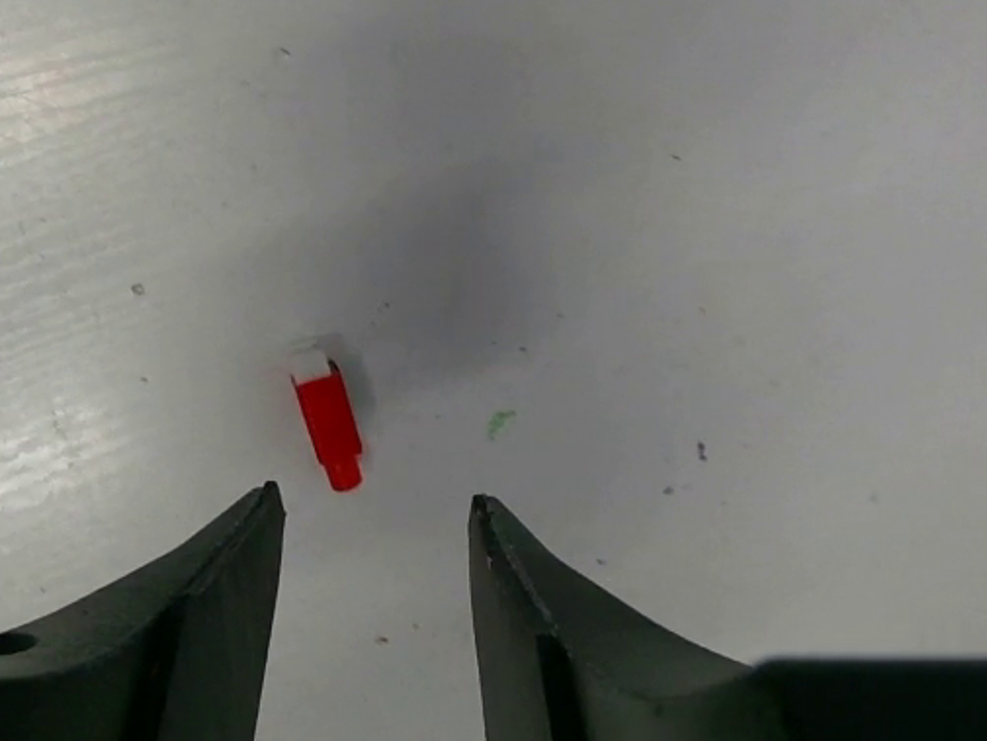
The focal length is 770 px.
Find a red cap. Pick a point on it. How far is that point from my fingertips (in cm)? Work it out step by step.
Where the fingertips would meet: pixel (375, 508), depth: about 14.9 cm
Red cap: pixel (323, 397), depth: about 19.2 cm
Forward = object depth - fingertip depth = 19.2 - 14.9 = 4.3 cm
Right of the fingertips: about -1.5 cm
Down from the fingertips: about -2.3 cm
Distance = sqrt(forward^2 + right^2 + down^2) = sqrt(4.3^2 + (-1.5)^2 + (-2.3)^2) = 5.1 cm
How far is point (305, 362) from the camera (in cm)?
19.4
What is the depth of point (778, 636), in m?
0.275
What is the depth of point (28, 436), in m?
0.189
